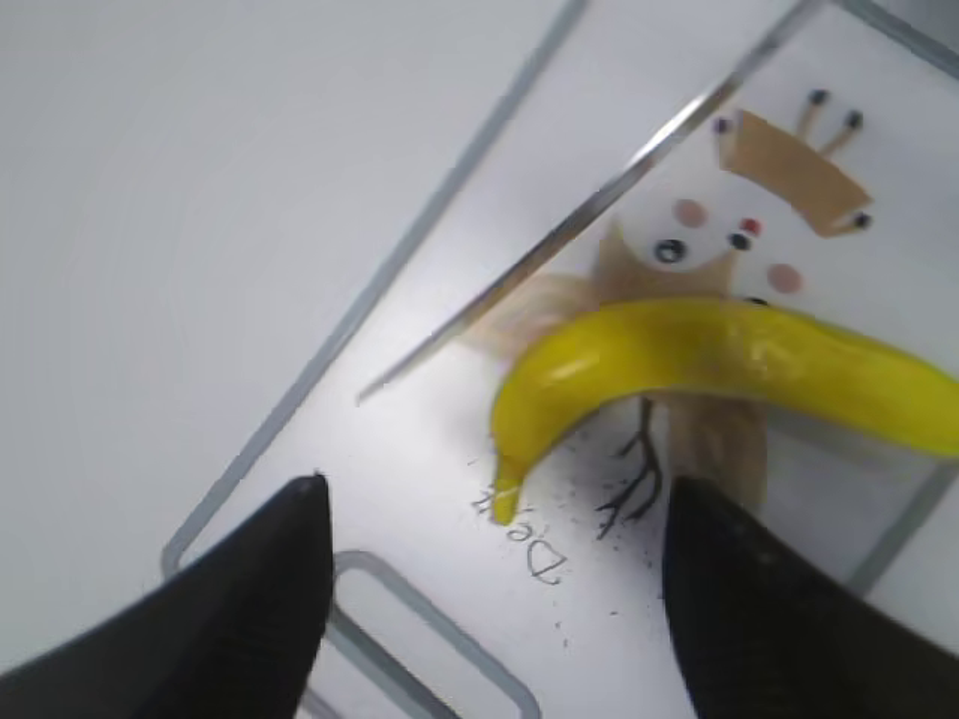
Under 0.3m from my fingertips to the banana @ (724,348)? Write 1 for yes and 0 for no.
1
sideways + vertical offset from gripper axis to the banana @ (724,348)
right: 0.080m, then down: 0.021m
